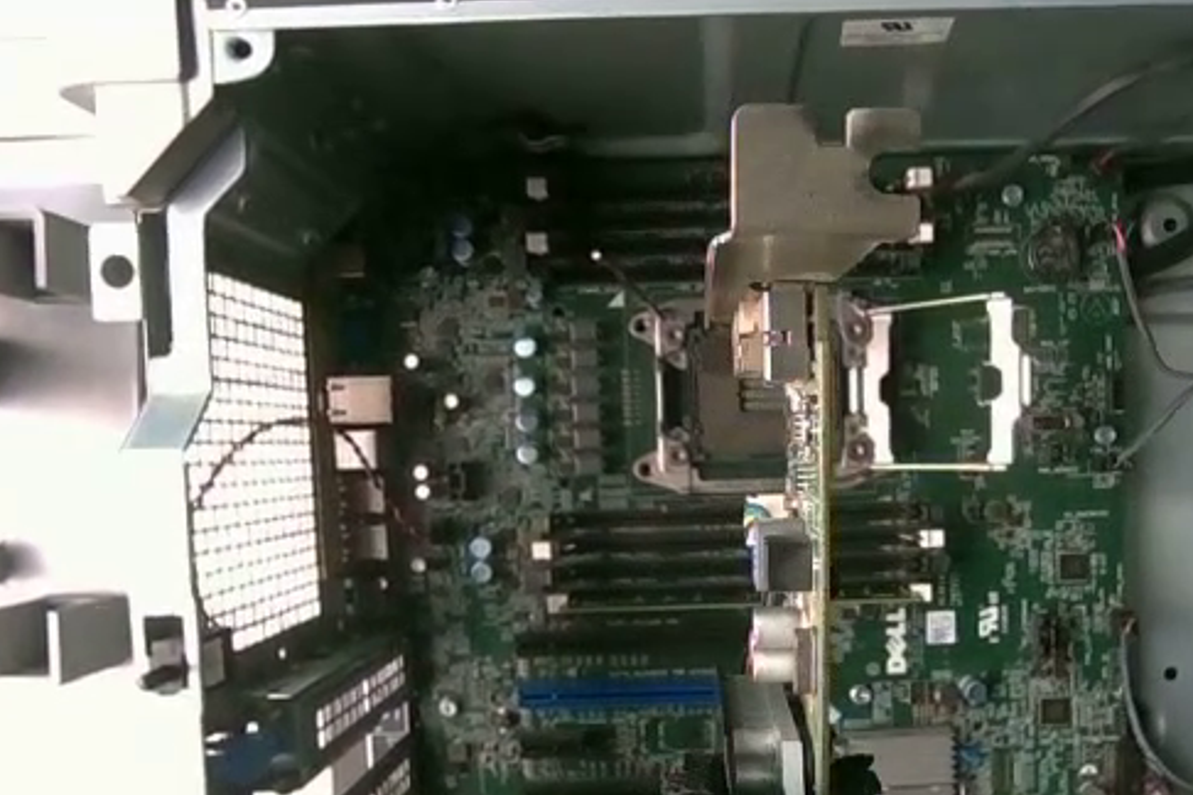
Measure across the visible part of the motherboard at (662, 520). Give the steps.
Physical span: about 28.1 cm
Edges: (411, 520), (1120, 520)
Apparent span = 1120 - 411 = 709 px
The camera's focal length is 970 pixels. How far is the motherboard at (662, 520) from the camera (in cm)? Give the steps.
Distance from the camera = focal length * physical span / apparent span = 970 * 28.1 / 709 = 38.4 cm
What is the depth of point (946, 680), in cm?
38.8
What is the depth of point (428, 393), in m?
0.379
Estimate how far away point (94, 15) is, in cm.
22.5
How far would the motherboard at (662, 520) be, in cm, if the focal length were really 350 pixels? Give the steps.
Distance from the camera = focal length * physical span / apparent span = 350 * 28.1 / 709 = 13.9 cm
